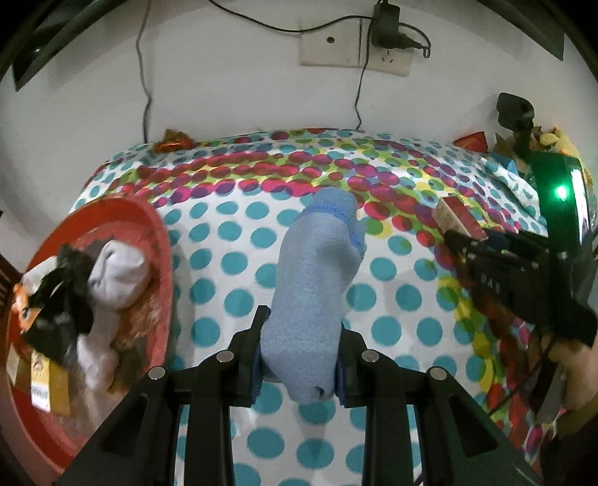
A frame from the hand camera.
> Hey, which is nearer the camera, the surface at (475, 315) or the surface at (393, 426)?
surface at (393, 426)
> Tell me how far into the scene the surface at (250, 272) sits, measured from the camera. Measure in millimetres.
187
> For this image, determine the depth of the surface at (234, 204). Measure in millimetres.
236
> Quick one: depth of the surface at (268, 286), in millimetres?
180
